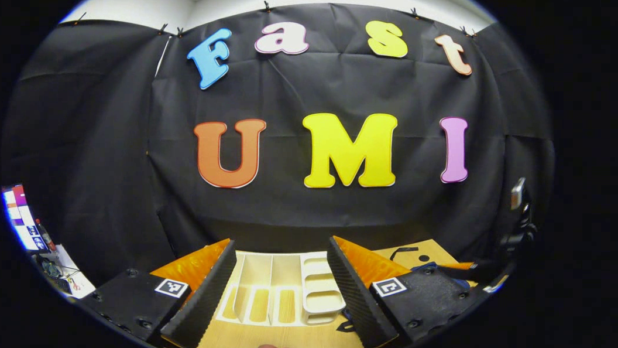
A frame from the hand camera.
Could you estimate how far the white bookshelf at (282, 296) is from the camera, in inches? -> 17.9in
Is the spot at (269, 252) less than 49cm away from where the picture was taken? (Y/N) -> N
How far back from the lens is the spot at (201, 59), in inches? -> 22.3in
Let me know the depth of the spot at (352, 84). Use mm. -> 590mm
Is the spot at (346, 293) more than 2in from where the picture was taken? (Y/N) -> Y
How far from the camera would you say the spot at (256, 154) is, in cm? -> 63.6cm
